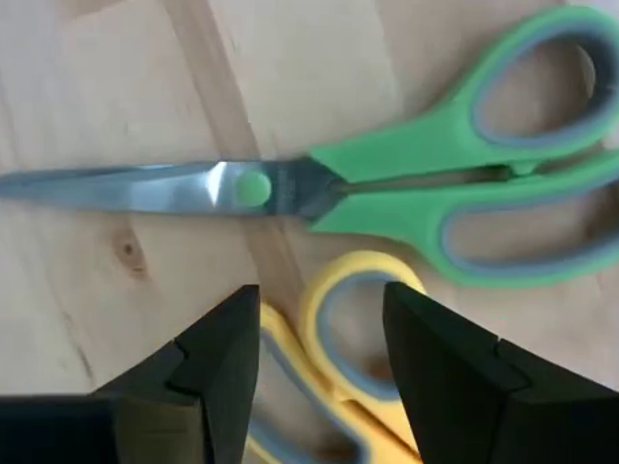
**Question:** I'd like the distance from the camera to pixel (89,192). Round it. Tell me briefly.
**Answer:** Pixel (89,192) has a depth from the camera of 13 centimetres.

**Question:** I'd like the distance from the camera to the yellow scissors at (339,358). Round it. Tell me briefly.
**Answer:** The yellow scissors at (339,358) has a depth from the camera of 14 centimetres.

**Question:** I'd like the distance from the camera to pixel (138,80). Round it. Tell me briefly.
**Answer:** Pixel (138,80) has a depth from the camera of 12 centimetres.

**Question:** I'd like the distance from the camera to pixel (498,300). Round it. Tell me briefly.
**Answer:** Pixel (498,300) has a depth from the camera of 14 centimetres.

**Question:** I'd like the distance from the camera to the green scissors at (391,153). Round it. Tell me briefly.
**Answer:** The green scissors at (391,153) has a depth from the camera of 12 centimetres.

